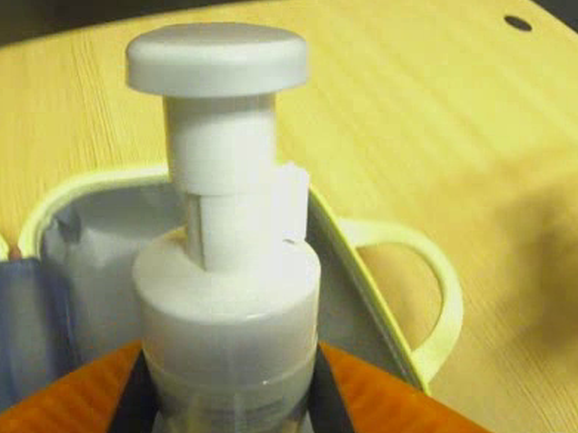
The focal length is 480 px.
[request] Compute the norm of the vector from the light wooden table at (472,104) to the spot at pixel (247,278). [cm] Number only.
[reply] 50.1
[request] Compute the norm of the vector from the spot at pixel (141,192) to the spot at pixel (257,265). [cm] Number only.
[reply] 26.6
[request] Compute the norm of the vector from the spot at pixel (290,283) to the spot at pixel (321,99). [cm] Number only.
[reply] 40.4
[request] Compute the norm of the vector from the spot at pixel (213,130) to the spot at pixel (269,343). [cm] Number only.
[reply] 5.4
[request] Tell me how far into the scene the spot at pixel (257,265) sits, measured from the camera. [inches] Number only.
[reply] 4.1
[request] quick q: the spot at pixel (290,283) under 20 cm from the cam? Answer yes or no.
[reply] Yes
